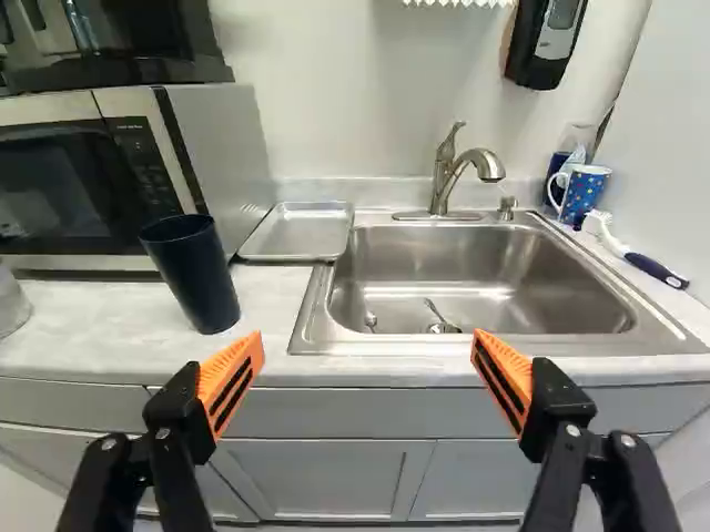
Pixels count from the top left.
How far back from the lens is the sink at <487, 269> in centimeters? about 79.6 cm
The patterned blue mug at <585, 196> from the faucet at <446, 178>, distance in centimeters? about 36.1 cm
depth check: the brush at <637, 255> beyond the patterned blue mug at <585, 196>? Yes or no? no
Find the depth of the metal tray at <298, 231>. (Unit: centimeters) about 70.9 cm
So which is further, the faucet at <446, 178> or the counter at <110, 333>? the faucet
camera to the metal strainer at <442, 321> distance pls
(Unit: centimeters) about 73.6 cm
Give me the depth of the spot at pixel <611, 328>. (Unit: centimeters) about 48.9 cm
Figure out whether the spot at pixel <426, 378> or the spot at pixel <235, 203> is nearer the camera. the spot at pixel <426, 378>
